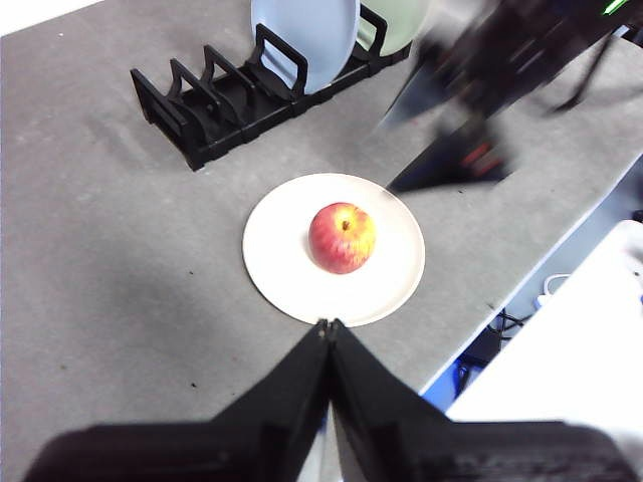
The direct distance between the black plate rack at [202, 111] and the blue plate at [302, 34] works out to 0.174 m.
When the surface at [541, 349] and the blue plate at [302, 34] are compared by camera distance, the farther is the blue plate at [302, 34].
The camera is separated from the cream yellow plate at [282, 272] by 0.496 m.
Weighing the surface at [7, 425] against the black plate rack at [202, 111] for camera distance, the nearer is the surface at [7, 425].
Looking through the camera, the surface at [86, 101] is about 0.623 m away.
